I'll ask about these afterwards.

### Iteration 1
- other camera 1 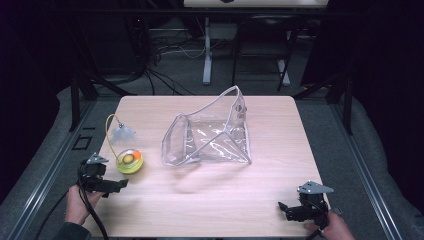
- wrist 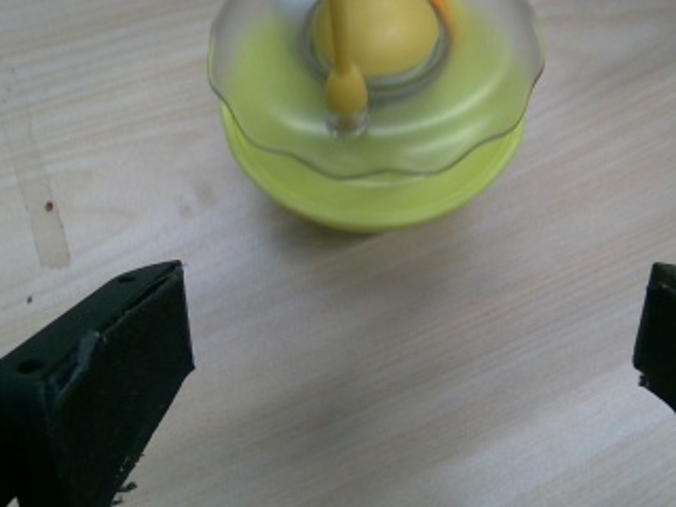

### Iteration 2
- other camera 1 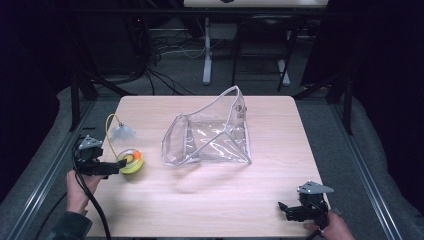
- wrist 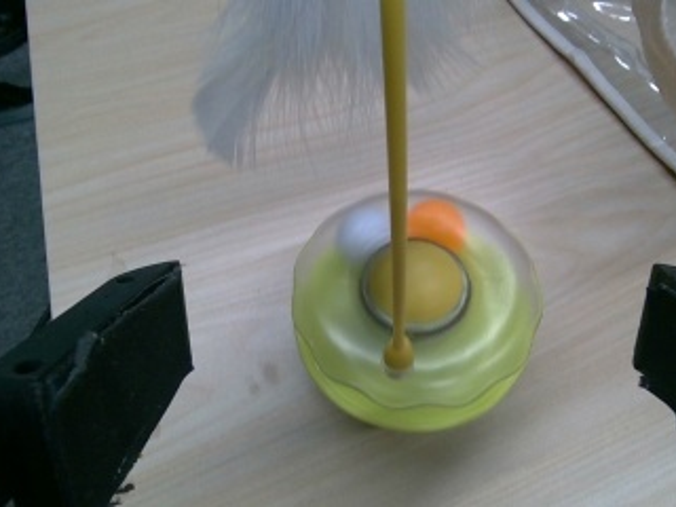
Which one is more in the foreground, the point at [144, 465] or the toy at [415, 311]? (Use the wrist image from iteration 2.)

That would be the toy at [415, 311].

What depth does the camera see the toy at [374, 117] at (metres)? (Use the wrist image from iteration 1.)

About 0.107 m from the camera.

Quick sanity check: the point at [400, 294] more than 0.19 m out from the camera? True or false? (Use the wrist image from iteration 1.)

false

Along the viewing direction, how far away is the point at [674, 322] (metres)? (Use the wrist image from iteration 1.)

0.076 m, roughly.

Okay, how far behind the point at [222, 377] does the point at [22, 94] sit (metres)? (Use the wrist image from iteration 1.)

The point at [22, 94] is 0.033 m farther back.

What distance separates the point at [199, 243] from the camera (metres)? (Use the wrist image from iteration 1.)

0.160 m or so.

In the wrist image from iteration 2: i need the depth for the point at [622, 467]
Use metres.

The point at [622, 467] sits about 0.175 m away.

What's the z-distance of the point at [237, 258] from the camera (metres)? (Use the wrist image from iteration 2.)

Maybe 0.227 m.

